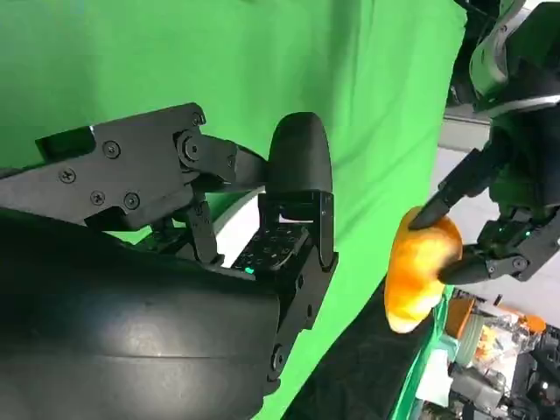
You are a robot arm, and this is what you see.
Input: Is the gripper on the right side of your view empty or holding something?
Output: It is holding something between its fingers.
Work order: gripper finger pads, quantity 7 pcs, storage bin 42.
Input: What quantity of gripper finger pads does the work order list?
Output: The work order lists 7 pcs of gripper finger pads.
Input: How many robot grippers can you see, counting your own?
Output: Two grippers.
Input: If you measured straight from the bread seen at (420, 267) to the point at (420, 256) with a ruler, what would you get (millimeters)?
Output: 8
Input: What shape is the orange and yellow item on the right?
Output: It is a rounded, elongated oval.
